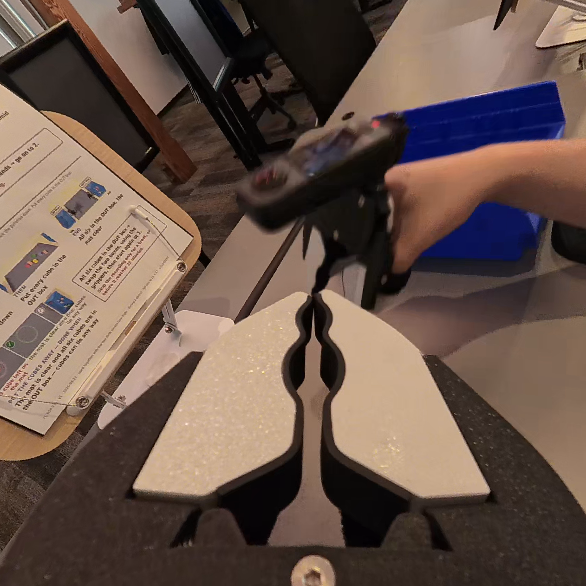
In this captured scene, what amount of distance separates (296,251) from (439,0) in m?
1.110

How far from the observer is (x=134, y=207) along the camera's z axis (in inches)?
19.23

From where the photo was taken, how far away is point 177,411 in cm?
7.9

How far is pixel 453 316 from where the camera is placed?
1.374 feet

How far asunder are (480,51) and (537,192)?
0.791 metres

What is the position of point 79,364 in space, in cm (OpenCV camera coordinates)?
(-22.9, 8.0, 41.7)

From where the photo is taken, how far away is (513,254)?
419 millimetres

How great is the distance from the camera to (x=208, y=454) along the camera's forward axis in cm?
6.9

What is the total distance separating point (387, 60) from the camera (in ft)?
3.577

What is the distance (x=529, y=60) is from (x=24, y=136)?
2.864ft

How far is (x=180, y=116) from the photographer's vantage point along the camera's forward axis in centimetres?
477.3

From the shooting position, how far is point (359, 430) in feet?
0.238

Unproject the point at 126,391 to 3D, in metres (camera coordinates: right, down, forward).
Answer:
(-0.258, 0.158, 0.594)

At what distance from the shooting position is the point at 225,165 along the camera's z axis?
3.071 metres

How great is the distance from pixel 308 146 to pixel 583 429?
1.040ft

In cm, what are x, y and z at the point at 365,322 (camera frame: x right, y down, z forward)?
(2.2, 0.9, 10.8)
